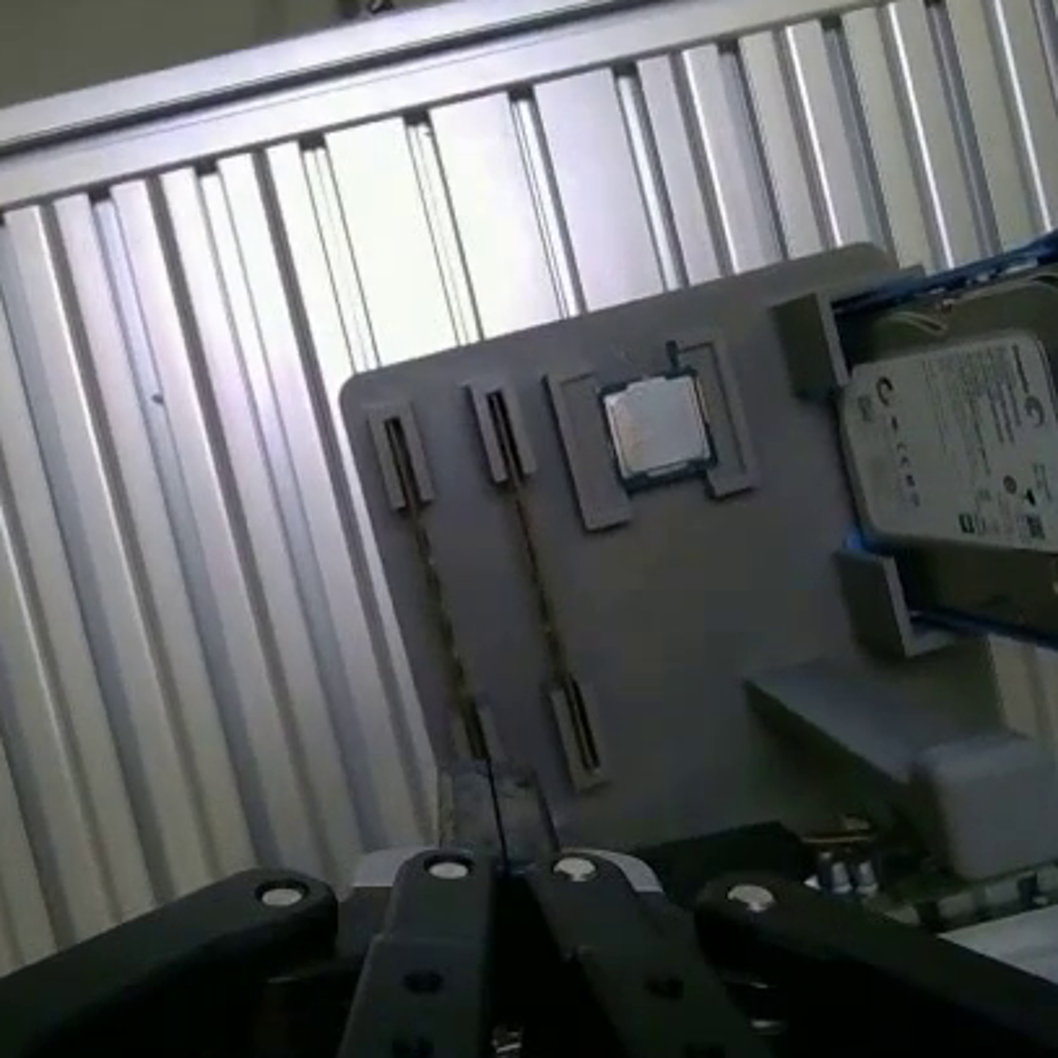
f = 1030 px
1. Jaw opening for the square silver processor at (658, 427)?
About 33 mm
